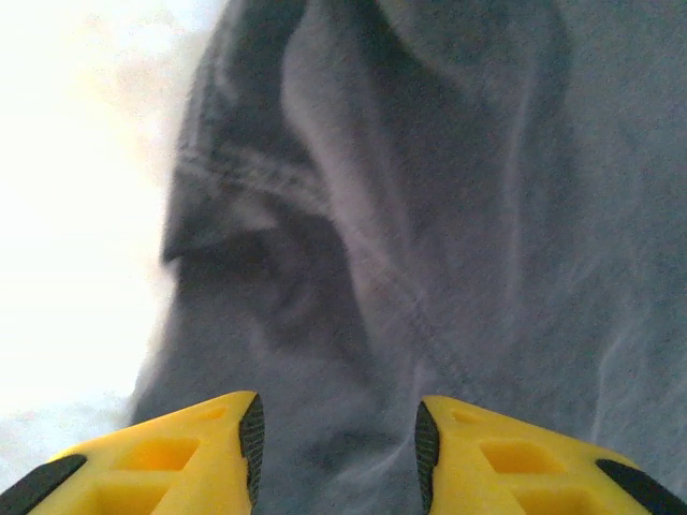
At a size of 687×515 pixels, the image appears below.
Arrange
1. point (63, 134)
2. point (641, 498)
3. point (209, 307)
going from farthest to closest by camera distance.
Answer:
point (209, 307) → point (63, 134) → point (641, 498)

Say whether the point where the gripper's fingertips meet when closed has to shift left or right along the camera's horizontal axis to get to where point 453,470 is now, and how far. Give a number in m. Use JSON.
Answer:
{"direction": "right", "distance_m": 0.018}

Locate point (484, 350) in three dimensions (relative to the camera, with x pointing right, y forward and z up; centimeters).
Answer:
(7.0, 19.8, -4.2)

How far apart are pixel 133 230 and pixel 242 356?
60mm

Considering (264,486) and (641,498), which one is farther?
(264,486)

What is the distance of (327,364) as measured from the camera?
17.1 cm

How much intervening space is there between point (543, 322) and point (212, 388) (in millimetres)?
156

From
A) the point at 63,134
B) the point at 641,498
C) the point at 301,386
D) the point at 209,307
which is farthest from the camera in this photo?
the point at 301,386

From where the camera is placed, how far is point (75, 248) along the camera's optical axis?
126 mm

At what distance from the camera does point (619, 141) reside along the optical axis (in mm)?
182

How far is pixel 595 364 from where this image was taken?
230mm

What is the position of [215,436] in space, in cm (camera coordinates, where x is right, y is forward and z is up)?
(-2.0, 7.1, -2.9)

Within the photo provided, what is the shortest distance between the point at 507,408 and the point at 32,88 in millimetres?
234

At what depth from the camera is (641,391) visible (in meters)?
0.254

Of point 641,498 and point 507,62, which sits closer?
point 641,498

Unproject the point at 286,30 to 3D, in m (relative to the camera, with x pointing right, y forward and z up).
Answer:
(-0.015, 0.125, 0.069)

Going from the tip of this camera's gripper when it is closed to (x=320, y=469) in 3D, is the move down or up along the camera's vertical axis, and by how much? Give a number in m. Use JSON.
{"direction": "down", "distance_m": 0.060}

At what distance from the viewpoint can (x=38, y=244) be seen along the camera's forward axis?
0.403ft

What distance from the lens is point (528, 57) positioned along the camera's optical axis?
0.154 meters

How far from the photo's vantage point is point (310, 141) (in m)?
0.138

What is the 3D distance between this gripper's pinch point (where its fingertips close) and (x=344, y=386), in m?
0.086

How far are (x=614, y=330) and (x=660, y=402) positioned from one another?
0.087 metres

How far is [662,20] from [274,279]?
185 mm

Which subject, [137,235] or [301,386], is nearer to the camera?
[137,235]

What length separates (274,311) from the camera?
6.10 inches

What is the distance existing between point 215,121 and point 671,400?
0.318 metres

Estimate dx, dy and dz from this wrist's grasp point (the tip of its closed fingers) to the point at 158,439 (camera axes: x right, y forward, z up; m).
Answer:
(-0.031, -0.022, 0.004)
